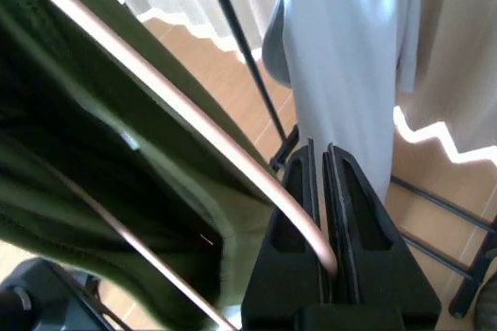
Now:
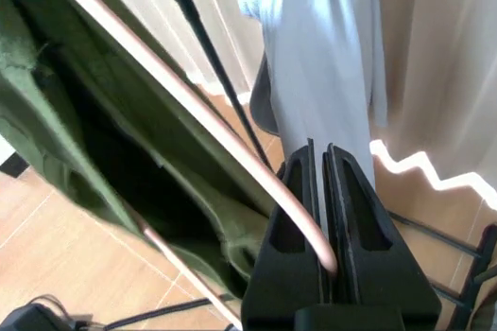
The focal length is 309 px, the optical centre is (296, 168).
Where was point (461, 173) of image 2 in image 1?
[481, 147]
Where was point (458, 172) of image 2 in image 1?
[478, 146]
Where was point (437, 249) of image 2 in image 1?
[449, 222]
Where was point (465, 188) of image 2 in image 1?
[484, 162]
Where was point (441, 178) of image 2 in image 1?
[460, 150]
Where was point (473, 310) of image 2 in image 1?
[482, 284]
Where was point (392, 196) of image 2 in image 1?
[407, 166]
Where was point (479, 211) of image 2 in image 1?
out of view
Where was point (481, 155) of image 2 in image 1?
out of view
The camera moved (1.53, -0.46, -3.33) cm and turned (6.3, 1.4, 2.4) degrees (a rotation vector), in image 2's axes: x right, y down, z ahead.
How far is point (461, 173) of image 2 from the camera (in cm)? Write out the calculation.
Same point in image 1: (481, 147)
Lens distortion: small
With the camera's turn undone = (481, 147) rotated by (-6.3, -1.4, -2.4) degrees = (470, 174)
Disparity in x = 470 - 461 = 9 px, too small to triangulate
Estimated depth: about 105.3 cm
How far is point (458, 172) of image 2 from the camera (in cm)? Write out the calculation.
Same point in image 1: (478, 146)
Lens distortion: small
With the camera's turn undone = (478, 146) rotated by (-6.3, -1.4, -2.4) degrees = (467, 173)
Disparity in x = 467 - 458 = 9 px, too small to triangulate
Estimated depth: about 105.4 cm
